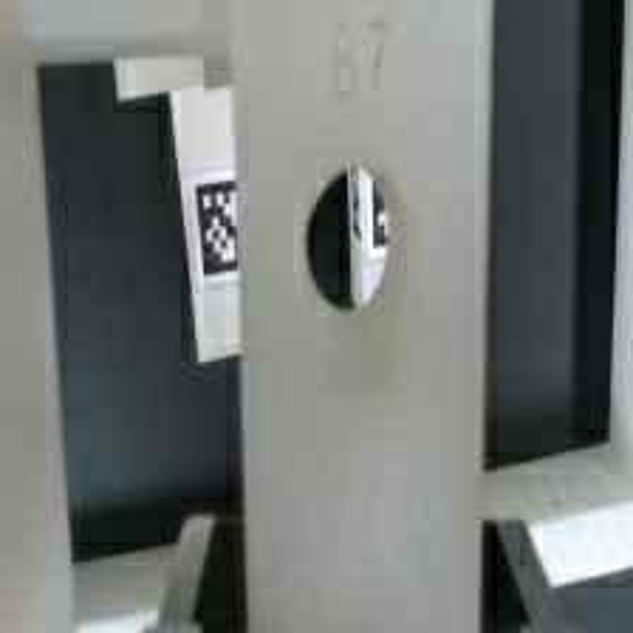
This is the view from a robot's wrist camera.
What distance separates the surface at column 131, row 187 from the surface at column 555, row 66?

7.4 inches

Tell me the distance between the surface at column 614, row 154 and the surface at column 173, row 484.

8.8 inches

distance camera the surface at column 173, row 484

8.8 inches

distance from camera to the surface at column 614, row 154?

7.9 inches

Is the surface at column 227, row 495 nearer than 20 inches to the camera or not?

Yep

Report the depth value at the surface at column 575, row 385.

8.7 inches

How far is the surface at column 131, row 187 from me, looking through this camera?

7.8 inches

